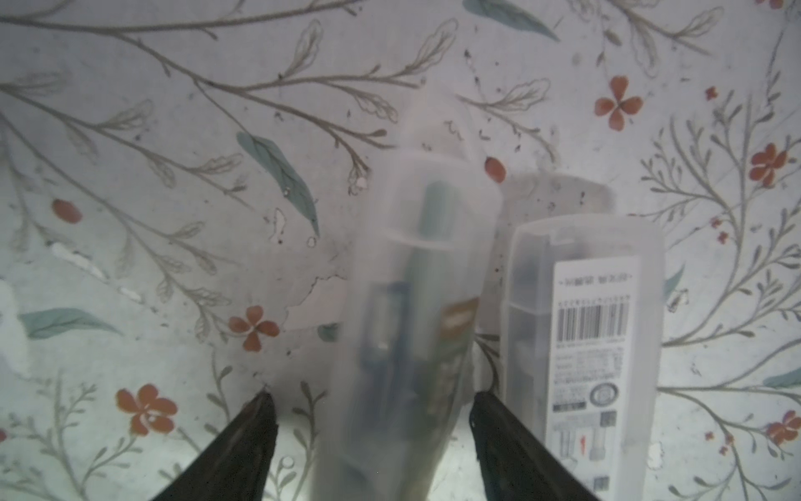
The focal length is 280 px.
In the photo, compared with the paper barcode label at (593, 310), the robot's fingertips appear lower.
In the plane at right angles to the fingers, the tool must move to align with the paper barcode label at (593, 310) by 2.4 inches right and 1.4 inches up.
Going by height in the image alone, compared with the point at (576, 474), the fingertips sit higher.
